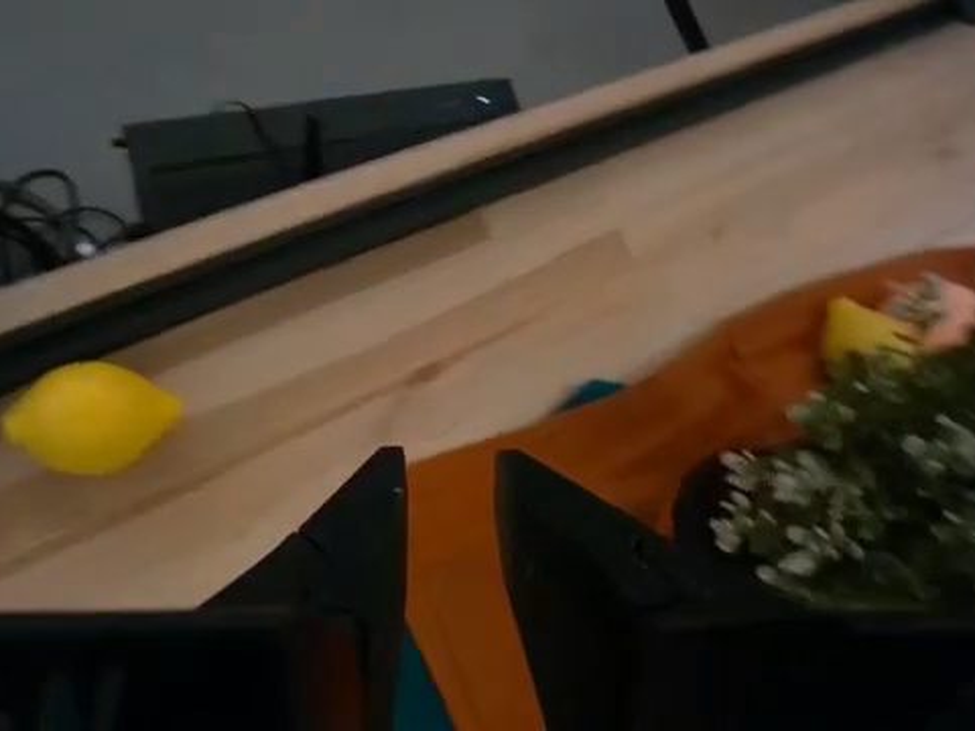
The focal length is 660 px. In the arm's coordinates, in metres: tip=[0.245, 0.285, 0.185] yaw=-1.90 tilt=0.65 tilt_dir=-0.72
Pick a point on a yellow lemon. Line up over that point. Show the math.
Yellow lemon: pixel (92, 415)
Spot straight below the gripper: (297, 520)
Offset right in the image ≈ -0.081 m
Offset up in the image ≈ 0.037 m
Image right, in the arm's axes = (cos(yaw), sin(yaw)) = (cos(-1.90), sin(-1.90)) = (-0.323, -0.946)
Image up, in the arm's axes = (-sin(yaw), cos(yaw)) = (0.946, -0.323)
Move = offset right × image right + offset up × image up = -0.081 × (-0.323, -0.946) + 0.037 × (0.946, -0.323) = (0.061, 0.065) m
New position = tip + move = (0.245, 0.285) + (0.061, 0.065) = (0.306, 0.350) m
Distance to move = √(0.061² + 0.065²) = 0.089 m
Lined up before moving (within 0.02 m)? 0.089 ≥ 0.02, so no
